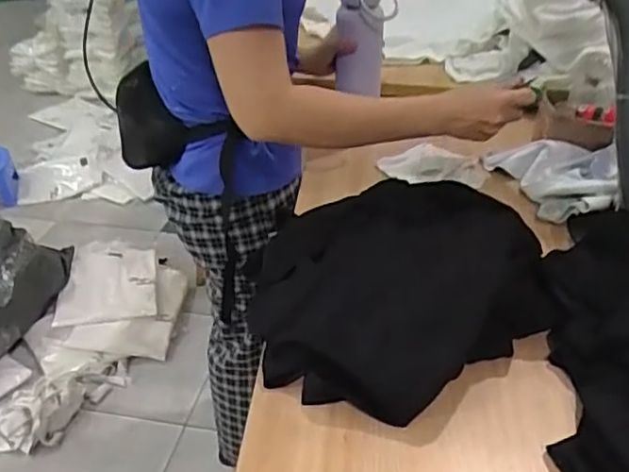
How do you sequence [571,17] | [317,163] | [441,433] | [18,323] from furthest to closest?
[18,323] → [571,17] → [317,163] → [441,433]

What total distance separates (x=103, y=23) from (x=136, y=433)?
6.055ft

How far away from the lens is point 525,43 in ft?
4.385

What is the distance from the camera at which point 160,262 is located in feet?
6.608

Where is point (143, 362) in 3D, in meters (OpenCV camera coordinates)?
(-0.443, 0.327, 1.663)

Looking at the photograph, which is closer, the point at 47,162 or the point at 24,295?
the point at 24,295

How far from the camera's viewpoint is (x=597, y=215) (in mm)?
914

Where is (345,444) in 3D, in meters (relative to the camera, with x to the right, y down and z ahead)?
(0.030, 0.199, 0.613)

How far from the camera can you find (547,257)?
2.644 feet

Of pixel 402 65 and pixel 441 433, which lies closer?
pixel 441 433

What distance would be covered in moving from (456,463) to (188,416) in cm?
105.1

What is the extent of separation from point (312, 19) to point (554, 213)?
0.964 m

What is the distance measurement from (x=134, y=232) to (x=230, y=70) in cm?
140.2

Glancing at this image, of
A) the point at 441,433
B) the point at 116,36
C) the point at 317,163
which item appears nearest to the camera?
the point at 441,433

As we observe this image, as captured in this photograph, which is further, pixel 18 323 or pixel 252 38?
pixel 18 323

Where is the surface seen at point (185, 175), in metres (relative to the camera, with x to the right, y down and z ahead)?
(-0.191, -0.090, 0.946)

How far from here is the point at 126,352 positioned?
167.8 cm

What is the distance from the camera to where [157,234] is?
2112 mm

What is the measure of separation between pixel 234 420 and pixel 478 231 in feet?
2.376

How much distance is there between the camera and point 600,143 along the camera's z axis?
1055mm

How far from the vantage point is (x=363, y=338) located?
0.659 meters

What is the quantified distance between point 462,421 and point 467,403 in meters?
0.027

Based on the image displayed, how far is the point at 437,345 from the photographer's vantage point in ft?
2.095
